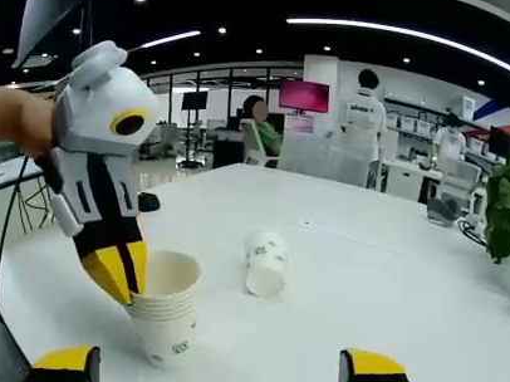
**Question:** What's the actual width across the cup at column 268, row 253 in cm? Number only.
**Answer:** 5.6

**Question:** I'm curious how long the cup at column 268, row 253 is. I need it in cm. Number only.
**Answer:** 10.0

